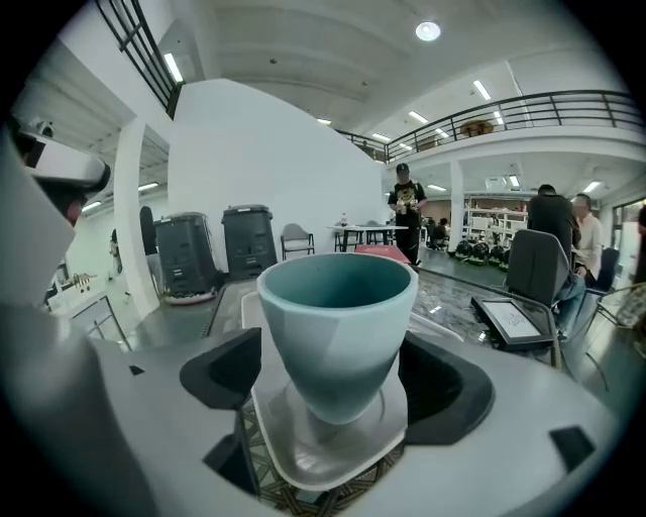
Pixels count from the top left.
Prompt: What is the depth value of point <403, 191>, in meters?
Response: 1.834 m.

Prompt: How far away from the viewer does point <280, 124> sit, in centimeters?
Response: 195.4 cm.

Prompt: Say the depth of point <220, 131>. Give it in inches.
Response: 64.9 in.

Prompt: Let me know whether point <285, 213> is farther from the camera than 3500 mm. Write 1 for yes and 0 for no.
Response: 0

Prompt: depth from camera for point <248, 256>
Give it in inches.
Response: 63.5 in.

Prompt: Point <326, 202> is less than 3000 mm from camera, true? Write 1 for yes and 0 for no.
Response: 1

